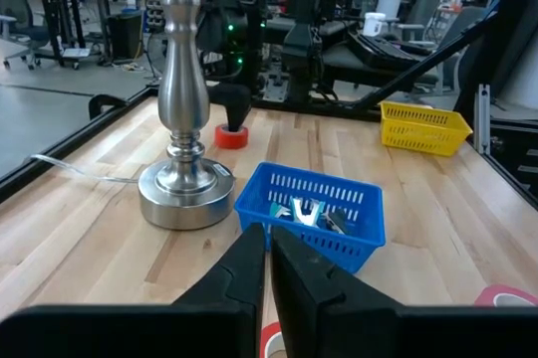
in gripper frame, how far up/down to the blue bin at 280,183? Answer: 0.093 m down
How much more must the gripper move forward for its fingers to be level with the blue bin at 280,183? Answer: 0.306 m
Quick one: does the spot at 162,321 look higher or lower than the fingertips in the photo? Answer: lower
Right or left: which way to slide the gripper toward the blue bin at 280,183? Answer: right
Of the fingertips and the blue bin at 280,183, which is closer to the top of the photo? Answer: the blue bin at 280,183
